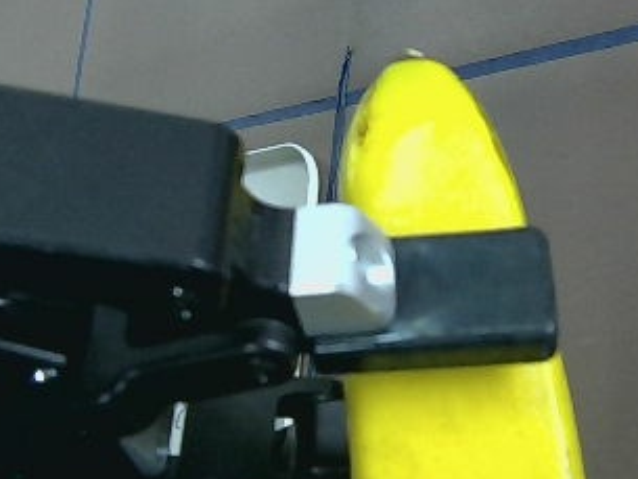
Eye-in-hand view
Prompt: Q: distance between the spot at (174, 126) and the spot at (500, 331) in millimetres? Format: JSON
Response: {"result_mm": 57}

Prompt: Range to the spot at (302, 32) in millimetres? Format: JSON
Response: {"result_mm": 741}

Prompt: Is the spot at (99, 400) nearer than 100 mm to the camera or not? Format: JSON
Response: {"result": false}

Prompt: Give me the range from the camera to the spot at (475, 398). Give it in millimetres. Format: JSON
Response: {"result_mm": 154}

